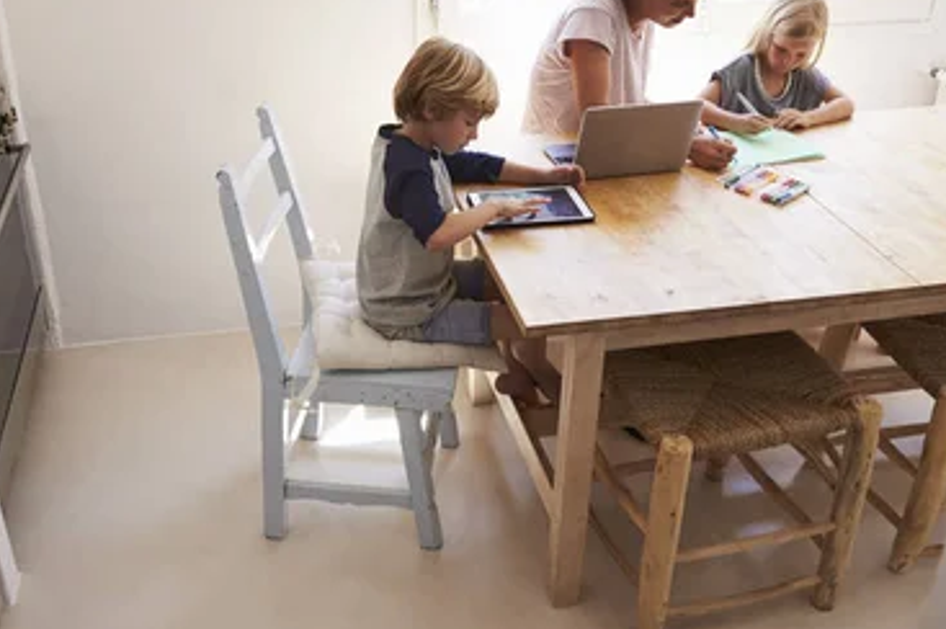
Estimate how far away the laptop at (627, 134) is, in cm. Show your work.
Edges: (552, 145), (698, 135)
Physical size ~ 33.8 cm
Size in the image = sqrt((698 - 552)**2 + (145 - 135)**2) = 146 px
Focal length ~ 1060 px
Distance = focal length * physical size / size in the image = 1060 * 33.8 / 146 = 245.4 cm
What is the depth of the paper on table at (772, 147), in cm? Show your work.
Edges: (734, 157), (822, 151)
Physical size ~ 22.4 cm
Size in the image = sqrt((822 - 734)**2 + (157 - 151)**2) = 88 px
Distance = focal length * physical size / size in the image = 1060 * 22.4 / 88 = 269.8 cm
